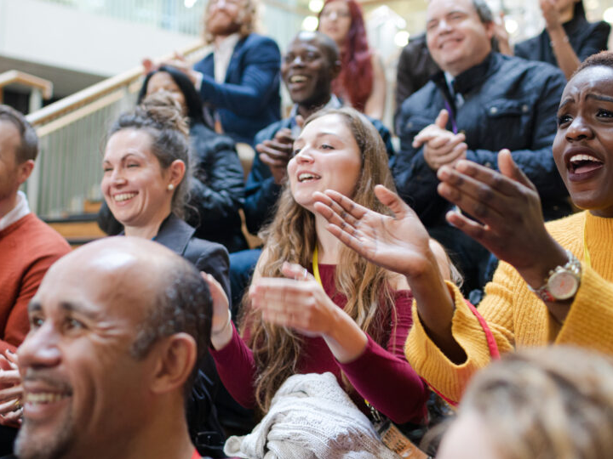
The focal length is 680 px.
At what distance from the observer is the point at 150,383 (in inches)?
48.1

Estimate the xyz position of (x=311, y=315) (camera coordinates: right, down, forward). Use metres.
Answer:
(0.01, 0.18, 1.44)

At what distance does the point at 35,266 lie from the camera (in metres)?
2.39

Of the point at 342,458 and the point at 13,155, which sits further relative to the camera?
the point at 13,155

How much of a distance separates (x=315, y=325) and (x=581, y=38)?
2.74 metres

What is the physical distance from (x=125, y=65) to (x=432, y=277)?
8.99 meters

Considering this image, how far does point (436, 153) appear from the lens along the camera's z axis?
1762 millimetres

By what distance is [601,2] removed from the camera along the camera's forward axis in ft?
19.5

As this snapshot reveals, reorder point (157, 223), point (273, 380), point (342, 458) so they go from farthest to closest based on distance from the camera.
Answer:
point (157, 223), point (273, 380), point (342, 458)

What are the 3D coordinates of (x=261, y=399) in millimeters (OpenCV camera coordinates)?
(-134, 509, 2051)

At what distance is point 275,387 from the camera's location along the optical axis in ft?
6.64

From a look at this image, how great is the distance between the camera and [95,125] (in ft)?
20.1

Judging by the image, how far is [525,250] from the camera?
1.18 m

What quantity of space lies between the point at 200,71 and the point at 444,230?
84.7 inches

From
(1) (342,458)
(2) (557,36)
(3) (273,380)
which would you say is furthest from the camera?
(2) (557,36)

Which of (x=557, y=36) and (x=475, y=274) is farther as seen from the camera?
(x=557, y=36)

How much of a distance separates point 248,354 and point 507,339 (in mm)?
731

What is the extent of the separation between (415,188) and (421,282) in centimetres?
147

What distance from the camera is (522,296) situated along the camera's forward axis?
67.4 inches

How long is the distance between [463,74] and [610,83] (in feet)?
4.71

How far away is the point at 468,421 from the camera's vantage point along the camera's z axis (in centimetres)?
72

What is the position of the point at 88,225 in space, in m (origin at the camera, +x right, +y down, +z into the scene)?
(-1.46, -0.02, 4.48)

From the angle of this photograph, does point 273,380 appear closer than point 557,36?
Yes
